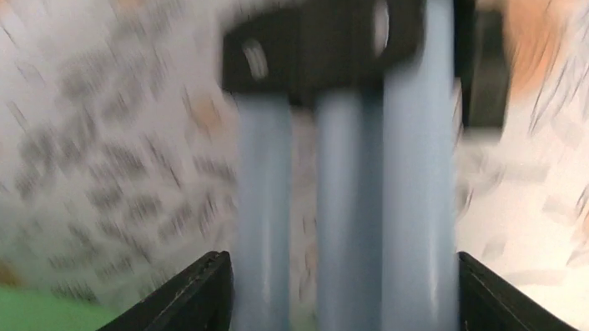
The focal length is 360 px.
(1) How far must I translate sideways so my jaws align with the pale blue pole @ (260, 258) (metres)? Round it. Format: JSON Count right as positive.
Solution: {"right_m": -0.02}
